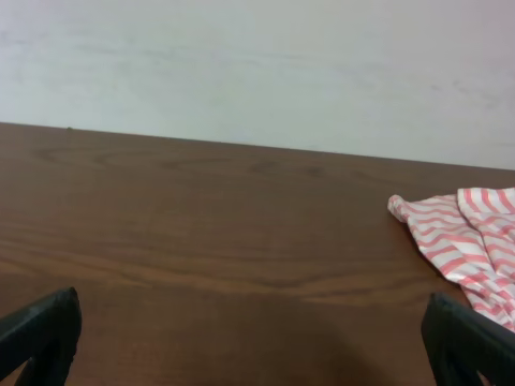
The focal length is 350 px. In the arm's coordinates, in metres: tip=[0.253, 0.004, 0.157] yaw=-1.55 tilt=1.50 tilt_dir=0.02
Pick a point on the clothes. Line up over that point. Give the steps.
Clothes: pixel (513, 252)
Going straight down, the gripper lands: below the picture
Offset right in the picture ≈ 0.292 m
Offset up in the picture ≈ 0.239 m
Picture right, in the arm's axes = (cos(yaw), sin(yaw)) = (cos(-1.55), sin(-1.55)) = (0.021, -1.000)
Picture up, in the arm's axes = (-sin(yaw), cos(yaw)) = (1.000, 0.021)
Move = offset right × picture right + offset up × picture up = 0.292 × (0.021, -1.000) + 0.239 × (1.000, 0.021) = (0.245, -0.287) m
Goal = tip + move = (0.253, 0.004) + (0.245, -0.287) = (0.498, -0.283) m
Length of the move = √(0.245² + (-0.287)²) = 0.377 m
Already lined up (within 0.02 m)? 0.377 ≥ 0.02, so no
